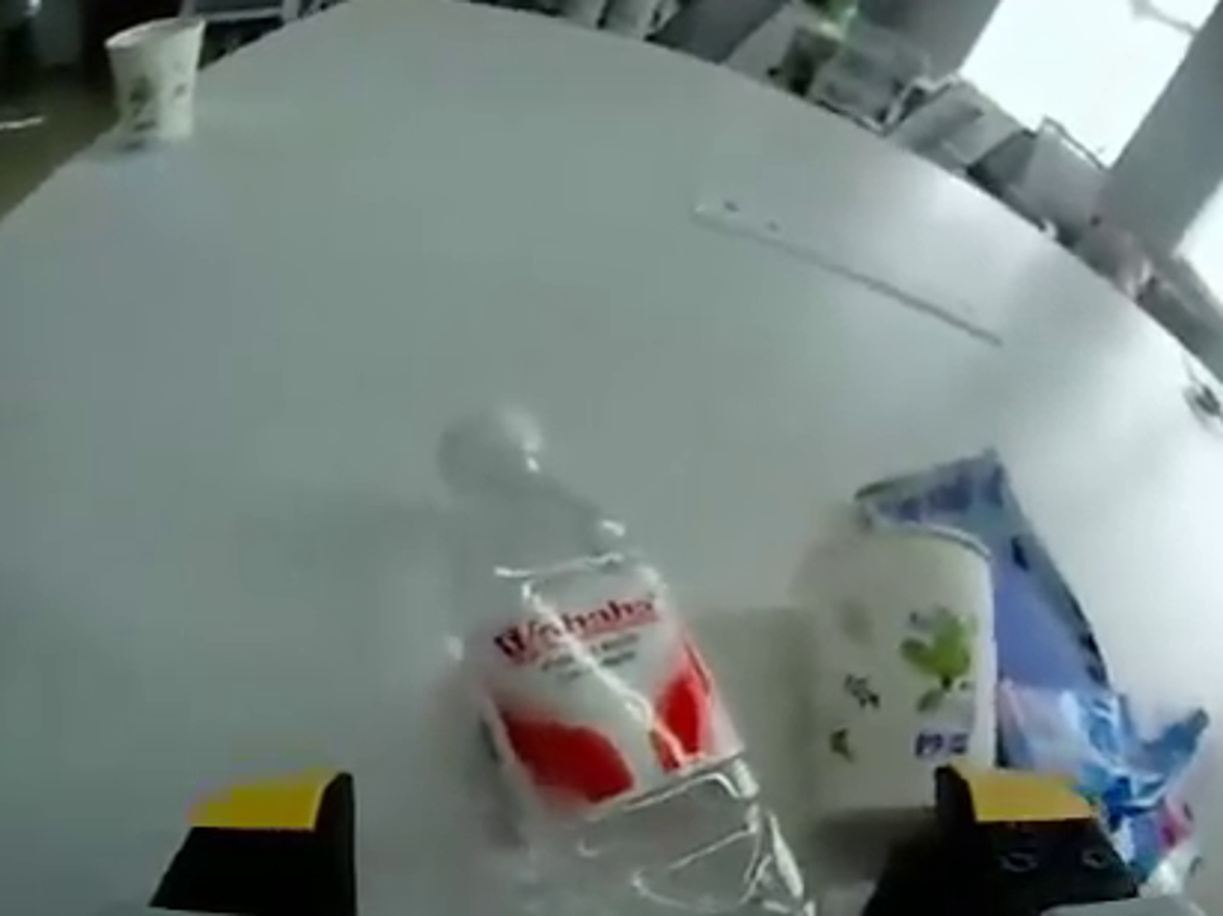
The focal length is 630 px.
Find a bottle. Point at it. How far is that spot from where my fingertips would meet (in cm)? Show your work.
Where the fingertips would meet: at (611, 755), depth ≈ 12.4 cm
Bottle: at (694, 828), depth ≈ 12.1 cm
Ahead = object depth - fingertip depth = 12.1 - 12.4 = -0.3 cm
Right of the fingertips ≈ 1.8 cm
Down from the fingertips ≈ 1.6 cm
Distance = √(ahead² + right² + down²) = √((-0.3)² + 1.8² + 1.6²) = 2.4 cm
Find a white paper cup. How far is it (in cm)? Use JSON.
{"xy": [153, 105], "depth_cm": 25.5}
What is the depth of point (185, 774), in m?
0.13
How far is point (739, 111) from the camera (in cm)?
62.0
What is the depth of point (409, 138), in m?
0.35
